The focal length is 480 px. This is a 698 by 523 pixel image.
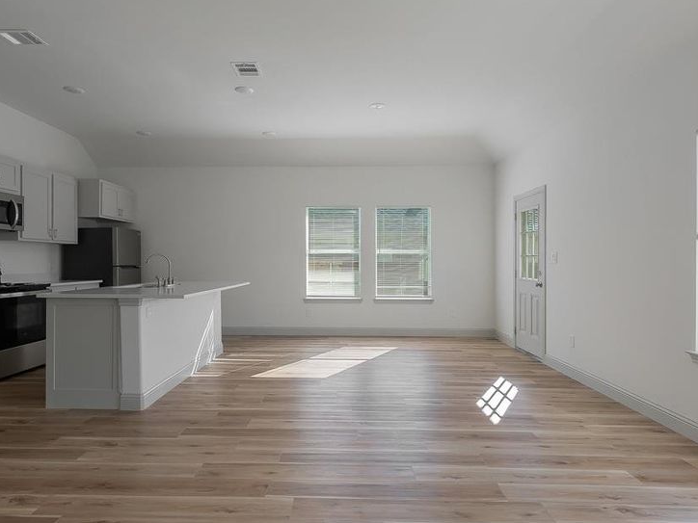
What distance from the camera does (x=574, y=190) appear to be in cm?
497

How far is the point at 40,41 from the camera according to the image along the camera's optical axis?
12.7 ft

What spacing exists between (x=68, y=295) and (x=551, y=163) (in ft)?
16.4

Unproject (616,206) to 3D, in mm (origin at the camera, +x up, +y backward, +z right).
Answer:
(467, -4171, 2277)

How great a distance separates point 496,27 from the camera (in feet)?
12.0

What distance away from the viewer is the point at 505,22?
11.7ft

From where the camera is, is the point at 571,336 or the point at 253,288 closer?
the point at 571,336

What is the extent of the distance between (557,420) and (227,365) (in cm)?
350

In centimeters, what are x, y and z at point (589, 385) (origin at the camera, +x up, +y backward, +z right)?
(-118, -460, 227)

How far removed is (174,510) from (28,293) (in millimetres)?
3823

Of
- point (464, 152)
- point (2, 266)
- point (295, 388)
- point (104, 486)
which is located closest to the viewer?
point (104, 486)

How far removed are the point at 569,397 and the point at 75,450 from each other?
3.87m

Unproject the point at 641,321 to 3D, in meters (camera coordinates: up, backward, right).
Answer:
(-0.47, -3.81, 2.28)

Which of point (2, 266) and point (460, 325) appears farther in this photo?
point (460, 325)

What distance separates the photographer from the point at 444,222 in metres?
7.70

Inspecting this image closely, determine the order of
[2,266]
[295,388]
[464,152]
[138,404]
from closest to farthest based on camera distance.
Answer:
[138,404], [295,388], [2,266], [464,152]

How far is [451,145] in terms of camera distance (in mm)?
7109

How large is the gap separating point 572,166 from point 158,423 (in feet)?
14.9

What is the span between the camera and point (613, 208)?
13.8 ft

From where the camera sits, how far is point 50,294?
3.77 m

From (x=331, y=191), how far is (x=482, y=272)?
272 centimetres

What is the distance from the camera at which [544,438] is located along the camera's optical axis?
10.7 feet

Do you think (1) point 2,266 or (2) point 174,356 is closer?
(2) point 174,356
